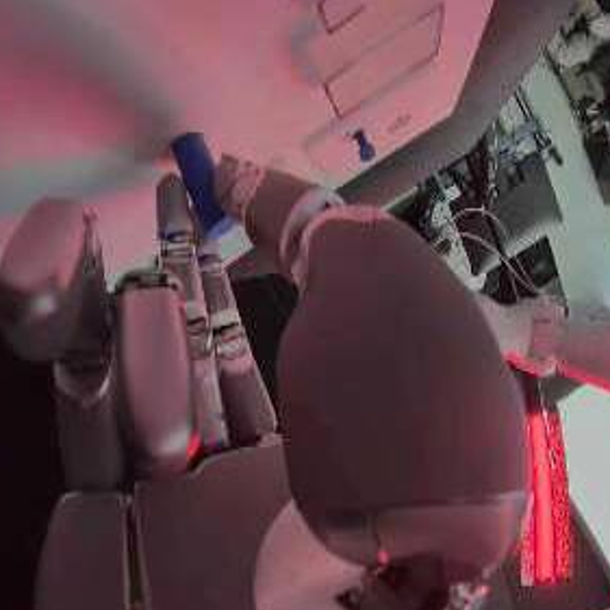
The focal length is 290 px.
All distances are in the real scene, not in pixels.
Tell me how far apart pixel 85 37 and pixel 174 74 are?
4.0 cm

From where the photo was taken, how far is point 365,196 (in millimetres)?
494

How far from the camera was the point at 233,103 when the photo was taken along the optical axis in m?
0.128

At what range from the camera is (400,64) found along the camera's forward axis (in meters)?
0.131

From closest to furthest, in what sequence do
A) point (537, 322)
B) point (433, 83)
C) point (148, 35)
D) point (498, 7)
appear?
point (148, 35) → point (498, 7) → point (433, 83) → point (537, 322)

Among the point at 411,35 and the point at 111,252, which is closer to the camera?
the point at 411,35

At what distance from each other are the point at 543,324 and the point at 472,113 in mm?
313

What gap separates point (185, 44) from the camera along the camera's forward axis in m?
0.084

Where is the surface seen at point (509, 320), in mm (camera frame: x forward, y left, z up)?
(435, -349, -27)

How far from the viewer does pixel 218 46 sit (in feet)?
0.305

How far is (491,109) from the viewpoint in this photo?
0.384 m

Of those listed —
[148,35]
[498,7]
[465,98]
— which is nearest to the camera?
[148,35]

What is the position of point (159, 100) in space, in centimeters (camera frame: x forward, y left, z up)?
(10.0, 6.0, 6.8)

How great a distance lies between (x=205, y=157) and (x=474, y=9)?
188mm

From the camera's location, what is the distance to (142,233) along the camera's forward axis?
0.193 metres

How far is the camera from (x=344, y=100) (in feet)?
0.458

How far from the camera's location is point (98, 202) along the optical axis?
0.131 m

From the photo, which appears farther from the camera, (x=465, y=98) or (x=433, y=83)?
(x=465, y=98)

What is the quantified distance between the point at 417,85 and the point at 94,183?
0.231m

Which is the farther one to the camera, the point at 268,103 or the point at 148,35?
the point at 268,103

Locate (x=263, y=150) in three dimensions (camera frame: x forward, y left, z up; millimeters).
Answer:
(184, 27, 83)

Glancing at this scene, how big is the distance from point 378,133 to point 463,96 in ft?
0.470

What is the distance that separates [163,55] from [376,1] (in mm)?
86
